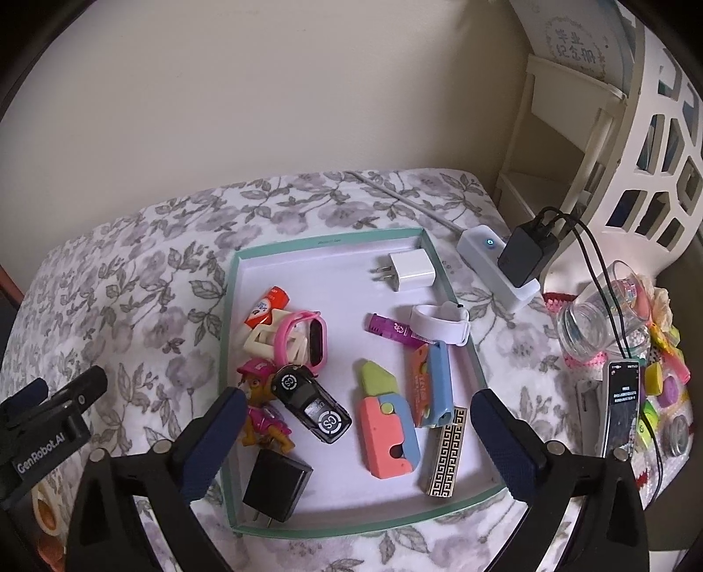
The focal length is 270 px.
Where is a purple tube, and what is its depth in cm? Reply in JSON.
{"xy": [389, 328], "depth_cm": 25.9}
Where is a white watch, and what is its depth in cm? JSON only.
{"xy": [441, 323], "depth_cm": 22.3}
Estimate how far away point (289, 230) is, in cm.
35.5
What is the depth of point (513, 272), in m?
0.258
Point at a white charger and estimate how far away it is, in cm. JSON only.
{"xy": [413, 269], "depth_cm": 27.7}
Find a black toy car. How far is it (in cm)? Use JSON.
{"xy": [312, 403], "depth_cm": 19.2}
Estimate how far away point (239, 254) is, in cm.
29.7
